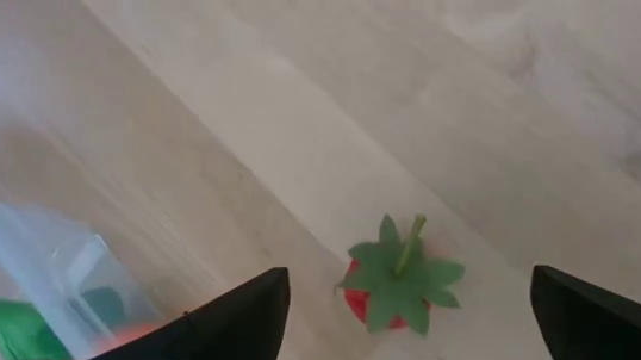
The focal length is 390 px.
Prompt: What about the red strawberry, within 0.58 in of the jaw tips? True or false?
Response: False.

